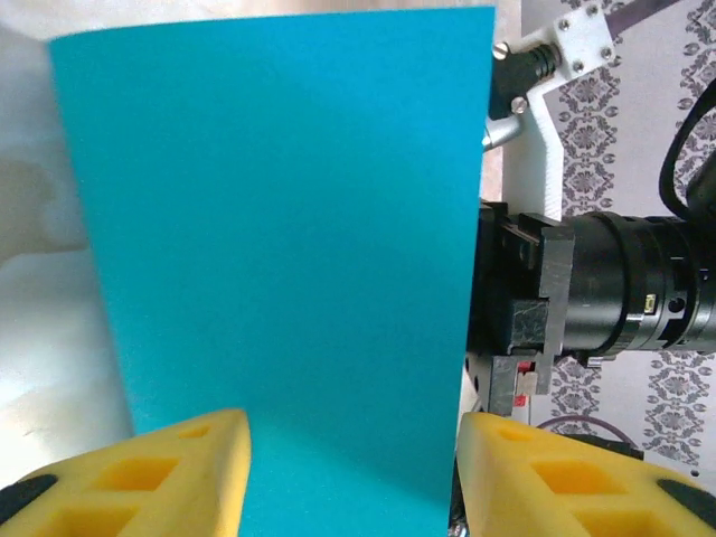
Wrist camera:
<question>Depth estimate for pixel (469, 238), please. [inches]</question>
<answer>About 3.2 inches.</answer>
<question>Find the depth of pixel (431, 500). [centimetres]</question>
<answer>That's 10.2 centimetres.</answer>
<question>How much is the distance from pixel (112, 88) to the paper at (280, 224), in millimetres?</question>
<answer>Around 45 millimetres.</answer>
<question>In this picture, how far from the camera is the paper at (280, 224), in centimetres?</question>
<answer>Roughly 8.9 centimetres.</answer>
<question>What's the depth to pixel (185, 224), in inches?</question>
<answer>3.7 inches or so.</answer>
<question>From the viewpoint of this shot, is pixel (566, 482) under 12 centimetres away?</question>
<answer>Yes</answer>
